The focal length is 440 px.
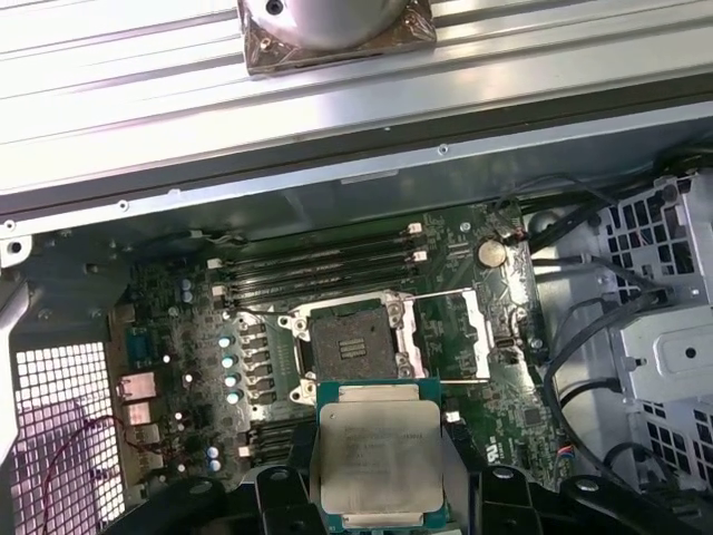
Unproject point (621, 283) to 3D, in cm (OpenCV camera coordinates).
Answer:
(20.0, 0.8, 32.8)

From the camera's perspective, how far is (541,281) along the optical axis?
0.344 m

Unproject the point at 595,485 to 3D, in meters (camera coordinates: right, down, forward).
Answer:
(0.057, 0.050, 0.103)

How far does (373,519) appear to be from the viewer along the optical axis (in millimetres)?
156

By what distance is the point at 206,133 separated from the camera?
0.365m

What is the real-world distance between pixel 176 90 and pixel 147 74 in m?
0.029

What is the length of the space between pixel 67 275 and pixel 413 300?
219mm

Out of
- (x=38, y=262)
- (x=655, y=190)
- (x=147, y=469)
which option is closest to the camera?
(x=38, y=262)

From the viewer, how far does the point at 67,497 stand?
239 millimetres

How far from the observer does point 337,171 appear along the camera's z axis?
0.186m

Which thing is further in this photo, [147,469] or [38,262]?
[147,469]

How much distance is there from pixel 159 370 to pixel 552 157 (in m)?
0.286

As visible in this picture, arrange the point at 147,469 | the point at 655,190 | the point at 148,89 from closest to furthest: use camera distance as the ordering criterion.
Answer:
1. the point at 655,190
2. the point at 147,469
3. the point at 148,89

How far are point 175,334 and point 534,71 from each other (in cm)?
35.3

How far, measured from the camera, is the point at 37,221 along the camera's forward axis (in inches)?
7.39

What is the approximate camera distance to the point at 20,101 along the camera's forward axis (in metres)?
0.363

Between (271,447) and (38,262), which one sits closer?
(38,262)

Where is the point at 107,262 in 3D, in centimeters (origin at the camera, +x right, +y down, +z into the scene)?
(-15.0, -0.6, 26.7)

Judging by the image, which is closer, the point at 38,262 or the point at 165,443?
the point at 38,262

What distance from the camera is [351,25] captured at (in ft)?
1.102

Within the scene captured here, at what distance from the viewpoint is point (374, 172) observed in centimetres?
18.6

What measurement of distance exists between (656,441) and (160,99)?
468 mm

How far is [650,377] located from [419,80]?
0.893ft
